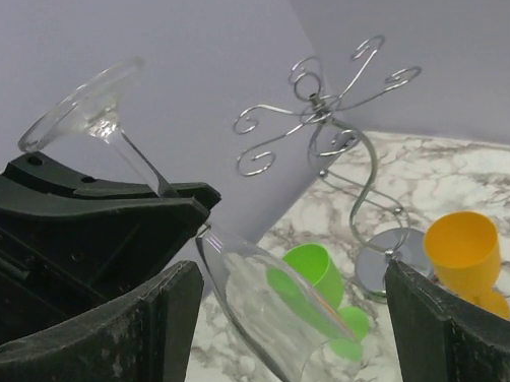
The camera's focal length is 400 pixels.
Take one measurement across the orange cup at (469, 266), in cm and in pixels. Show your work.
True size ≈ 7.1 cm
Edge pixels: (435, 272), (500, 262)
Size in pixels = √((500 − 435)² + (272 − 262)²) = 66 px
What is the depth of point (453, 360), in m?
0.081
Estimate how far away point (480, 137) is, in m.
0.797
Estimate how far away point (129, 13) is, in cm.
66.6
